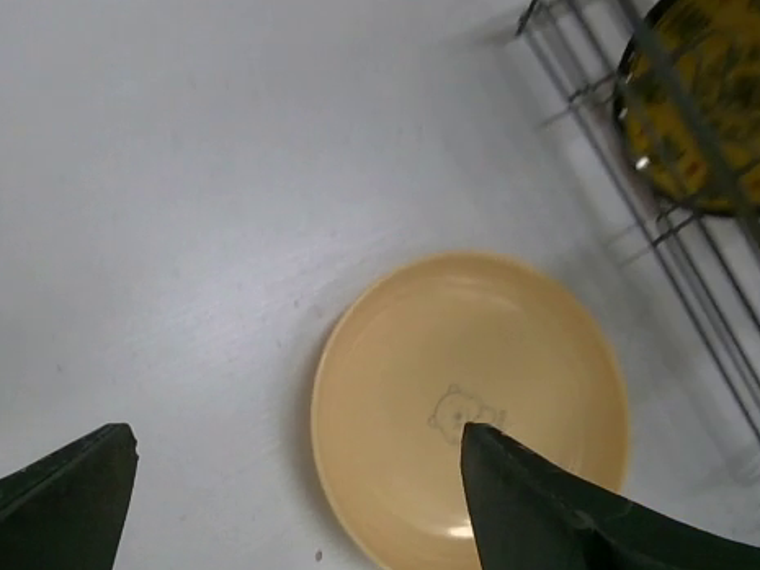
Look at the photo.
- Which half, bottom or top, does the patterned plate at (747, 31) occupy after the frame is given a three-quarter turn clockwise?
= top
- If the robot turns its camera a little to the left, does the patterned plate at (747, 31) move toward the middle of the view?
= no
